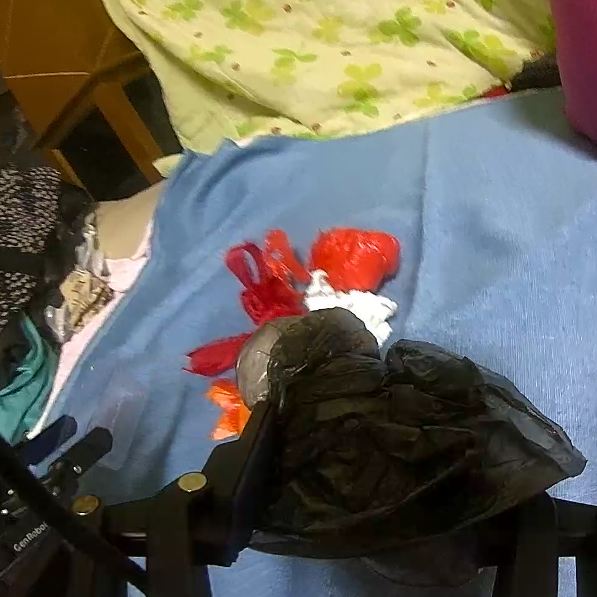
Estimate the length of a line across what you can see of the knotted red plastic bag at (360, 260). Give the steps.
Actual size ≈ 6.5 cm
Edges: (310, 256), (397, 264)
Size in pixels = √((397 − 310)² + (264 − 256)²) = 87 px
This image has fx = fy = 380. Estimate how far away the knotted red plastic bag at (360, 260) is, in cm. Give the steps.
Distance from the camera = focal length × actual size ÷ size in pixels = 380 × 6.5 ÷ 87 = 28.4 cm
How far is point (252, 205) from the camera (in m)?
0.545
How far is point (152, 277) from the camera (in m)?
0.563
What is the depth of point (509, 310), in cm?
21.7
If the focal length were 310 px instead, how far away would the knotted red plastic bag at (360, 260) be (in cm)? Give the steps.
Distance from the camera = focal length × actual size ÷ size in pixels = 310 × 6.5 ÷ 87 = 23.2 cm
